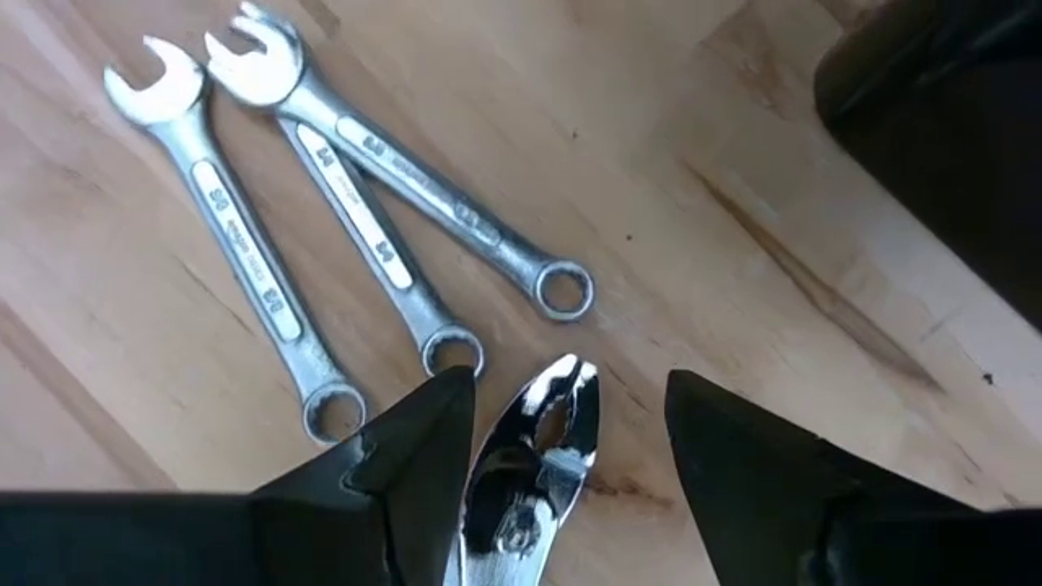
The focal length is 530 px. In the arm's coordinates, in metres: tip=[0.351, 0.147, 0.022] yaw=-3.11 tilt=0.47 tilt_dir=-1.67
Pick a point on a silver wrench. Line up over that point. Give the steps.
Silver wrench: at (432, 324)
Going straight down, the gripper lands at: (566, 381)
Gap right in the picture ~ -0.032 m
Gap up in the picture ~ 0.013 m
Picture right, in the arm's axes = (cos(yaw), sin(yaw)) = (cos(-3.11), sin(-3.11)) = (-1.000, -0.032)
Picture up, in the arm's axes = (-sin(yaw), cos(yaw)) = (0.032, -1.000)
Move = gap right * picture right + gap up * picture up = -0.032 * (-1.000, -0.032) + 0.013 * (0.032, -1.000) = (0.032, -0.012) m
Goal = tip + move = (0.351, 0.147) + (0.032, -0.012) = (0.383, 0.135) m
Length of the move = sqrt(0.032**2 + (-0.012)**2) = 0.034 m
Lined up to begin with (within 0.02 m)? 0.034 >= 0.02, so no
